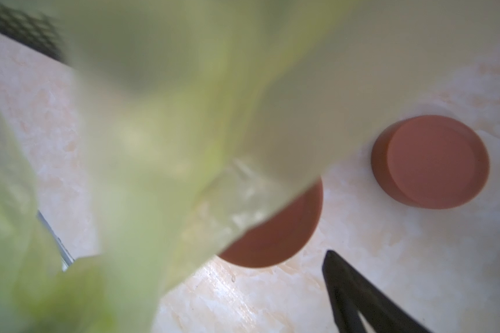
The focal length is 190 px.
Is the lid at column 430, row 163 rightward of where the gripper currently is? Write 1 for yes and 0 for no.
1

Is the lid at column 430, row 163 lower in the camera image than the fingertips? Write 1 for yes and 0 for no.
0.

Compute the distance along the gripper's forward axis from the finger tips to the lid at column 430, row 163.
9.5 centimeters ahead.

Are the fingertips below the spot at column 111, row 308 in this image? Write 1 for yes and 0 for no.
0.

